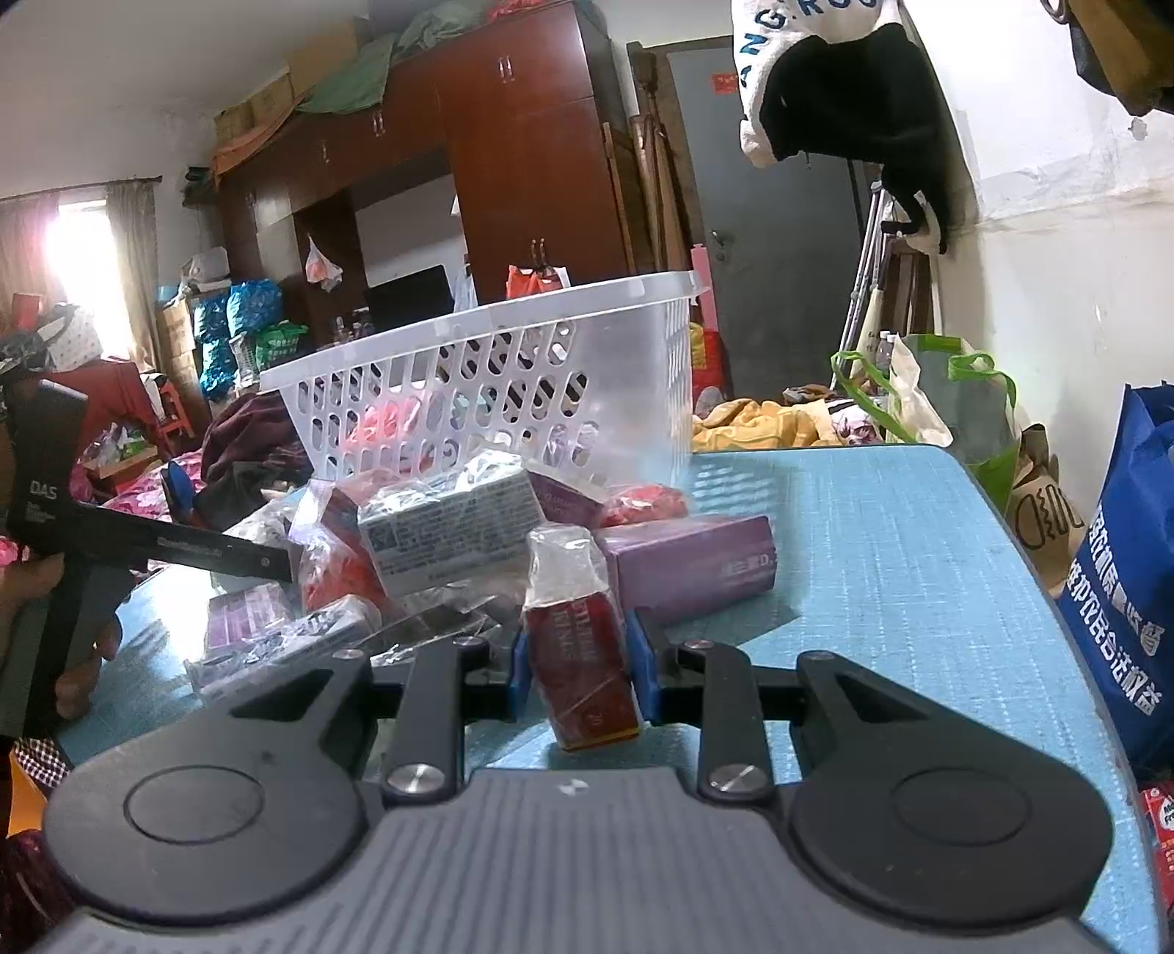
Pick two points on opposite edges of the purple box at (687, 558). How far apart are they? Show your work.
True span ≈ 3.8 cm
Edges: (682, 518), (696, 616)
Span in pixels = √((696 − 682)² + (616 − 518)²) = 99 px
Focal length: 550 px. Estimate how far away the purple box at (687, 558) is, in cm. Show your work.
Depth = focal length × true span ÷ span in pixels = 550 × 3.8 ÷ 99 = 21.1 cm
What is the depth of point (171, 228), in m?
2.689
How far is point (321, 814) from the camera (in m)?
0.046
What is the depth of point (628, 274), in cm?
224.7
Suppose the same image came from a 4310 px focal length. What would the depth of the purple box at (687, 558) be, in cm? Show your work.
Depth = focal length × true span ÷ span in pixels = 4310 × 3.8 ÷ 99 = 165.4 cm
